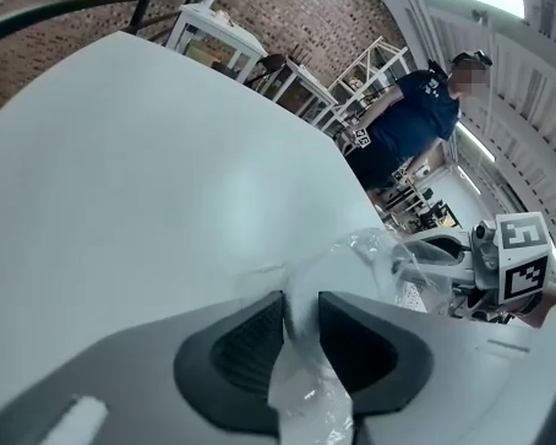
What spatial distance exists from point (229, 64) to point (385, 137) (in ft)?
5.41

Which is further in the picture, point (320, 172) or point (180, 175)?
point (320, 172)

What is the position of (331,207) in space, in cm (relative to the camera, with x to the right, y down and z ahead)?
(8.7, -2.4, 29.4)

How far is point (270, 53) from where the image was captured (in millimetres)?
1893

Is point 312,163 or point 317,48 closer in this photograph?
point 312,163

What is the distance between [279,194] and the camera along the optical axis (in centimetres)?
23.2

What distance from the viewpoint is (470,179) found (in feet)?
12.10

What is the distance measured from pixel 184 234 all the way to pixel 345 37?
10.525ft

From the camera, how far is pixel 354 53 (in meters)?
1.97

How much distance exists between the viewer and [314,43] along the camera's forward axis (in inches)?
71.68

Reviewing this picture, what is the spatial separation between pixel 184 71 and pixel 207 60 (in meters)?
2.18

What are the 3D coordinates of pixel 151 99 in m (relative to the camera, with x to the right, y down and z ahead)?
(-0.154, -0.139, 0.172)

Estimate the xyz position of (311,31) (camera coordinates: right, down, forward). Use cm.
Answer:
(36.9, -249.0, 167.1)

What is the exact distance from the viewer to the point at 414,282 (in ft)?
0.63

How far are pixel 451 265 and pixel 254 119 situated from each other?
37.0 cm

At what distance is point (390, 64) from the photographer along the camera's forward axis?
1647 millimetres

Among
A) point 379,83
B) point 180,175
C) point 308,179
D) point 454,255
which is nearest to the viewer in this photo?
point 180,175

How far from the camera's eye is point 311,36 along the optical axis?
1.73m

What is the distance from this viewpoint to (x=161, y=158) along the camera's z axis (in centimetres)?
15.1

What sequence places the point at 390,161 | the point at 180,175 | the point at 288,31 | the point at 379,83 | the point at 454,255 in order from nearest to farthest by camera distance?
the point at 180,175, the point at 454,255, the point at 390,161, the point at 288,31, the point at 379,83

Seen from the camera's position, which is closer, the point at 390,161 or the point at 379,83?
the point at 390,161

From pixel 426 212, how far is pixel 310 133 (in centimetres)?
563.8

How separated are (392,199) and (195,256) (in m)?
4.50
